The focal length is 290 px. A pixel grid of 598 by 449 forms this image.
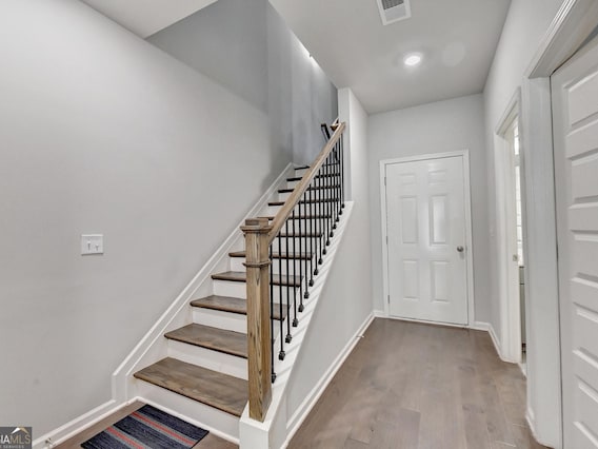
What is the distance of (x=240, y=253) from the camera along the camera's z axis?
9.06 feet

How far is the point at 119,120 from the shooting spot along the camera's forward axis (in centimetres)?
198

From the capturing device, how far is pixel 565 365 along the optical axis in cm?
145

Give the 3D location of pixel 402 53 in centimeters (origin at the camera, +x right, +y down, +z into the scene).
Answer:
(88, -145, 247)

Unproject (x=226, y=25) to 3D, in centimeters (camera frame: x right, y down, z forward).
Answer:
(-72, -198, 293)

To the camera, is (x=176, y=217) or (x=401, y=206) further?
(x=401, y=206)

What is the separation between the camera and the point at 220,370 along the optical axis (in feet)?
6.48

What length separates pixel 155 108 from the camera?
2.21 metres

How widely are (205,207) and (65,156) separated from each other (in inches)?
42.9

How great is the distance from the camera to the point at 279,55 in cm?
380

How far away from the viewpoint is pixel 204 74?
2.64m

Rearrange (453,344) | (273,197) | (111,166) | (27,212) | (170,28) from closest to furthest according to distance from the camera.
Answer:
(27,212)
(111,166)
(170,28)
(453,344)
(273,197)

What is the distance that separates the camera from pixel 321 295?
2.13 meters

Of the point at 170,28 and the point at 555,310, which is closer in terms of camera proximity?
the point at 555,310

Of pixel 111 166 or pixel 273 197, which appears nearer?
pixel 111 166

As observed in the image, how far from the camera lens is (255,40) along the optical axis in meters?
3.33

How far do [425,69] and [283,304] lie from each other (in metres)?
2.48

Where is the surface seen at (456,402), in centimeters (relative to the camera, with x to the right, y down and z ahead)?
(106, 119, 195)

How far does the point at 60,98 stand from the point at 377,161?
10.3ft

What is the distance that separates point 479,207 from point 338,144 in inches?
67.4

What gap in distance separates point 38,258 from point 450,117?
3.87 meters

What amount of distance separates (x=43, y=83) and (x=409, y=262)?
3.58 metres

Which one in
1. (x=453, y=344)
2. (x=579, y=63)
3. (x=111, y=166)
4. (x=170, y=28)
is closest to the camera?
(x=579, y=63)
